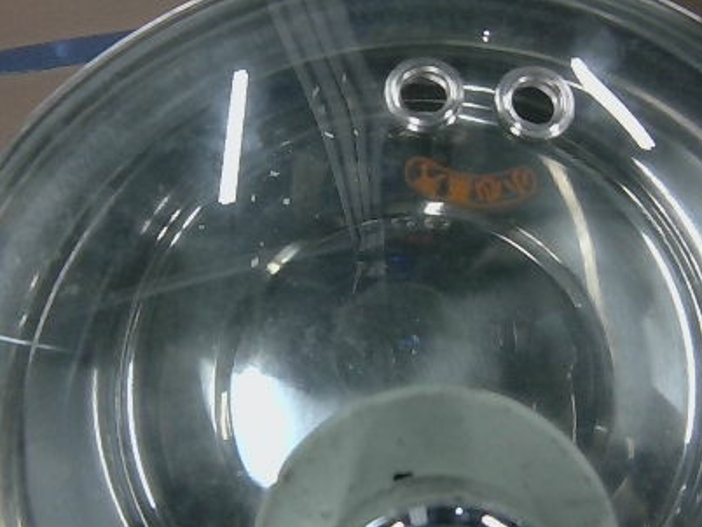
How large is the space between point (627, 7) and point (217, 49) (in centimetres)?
8.8

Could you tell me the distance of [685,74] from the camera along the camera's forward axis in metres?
0.174

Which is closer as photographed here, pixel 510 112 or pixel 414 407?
pixel 414 407

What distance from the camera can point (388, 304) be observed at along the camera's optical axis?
22.9 centimetres

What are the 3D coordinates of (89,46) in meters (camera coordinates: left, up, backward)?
(0.099, 0.082, -0.311)

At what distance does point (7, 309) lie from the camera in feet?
0.608

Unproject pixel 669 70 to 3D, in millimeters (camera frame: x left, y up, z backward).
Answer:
(-70, 42, -176)

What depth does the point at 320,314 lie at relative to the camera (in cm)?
22.9

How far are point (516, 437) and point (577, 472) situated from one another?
0.014m

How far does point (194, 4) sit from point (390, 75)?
0.152 feet

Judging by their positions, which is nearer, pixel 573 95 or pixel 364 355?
pixel 573 95

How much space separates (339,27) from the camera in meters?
0.179

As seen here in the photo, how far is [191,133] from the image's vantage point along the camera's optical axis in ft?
0.618

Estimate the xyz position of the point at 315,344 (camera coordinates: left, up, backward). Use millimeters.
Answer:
(10, -23, -231)

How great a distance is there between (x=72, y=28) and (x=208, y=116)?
15.3 cm

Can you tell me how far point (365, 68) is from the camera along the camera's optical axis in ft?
0.612

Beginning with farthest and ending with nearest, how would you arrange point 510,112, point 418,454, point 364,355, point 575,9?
point 364,355, point 510,112, point 575,9, point 418,454

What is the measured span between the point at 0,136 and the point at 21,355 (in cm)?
15.4

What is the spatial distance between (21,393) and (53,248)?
0.117 feet

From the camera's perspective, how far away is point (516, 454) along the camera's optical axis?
0.146 metres

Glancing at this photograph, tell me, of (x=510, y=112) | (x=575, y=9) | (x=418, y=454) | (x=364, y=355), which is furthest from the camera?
(x=364, y=355)

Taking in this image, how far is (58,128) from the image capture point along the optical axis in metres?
0.174

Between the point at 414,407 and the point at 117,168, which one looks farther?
the point at 117,168
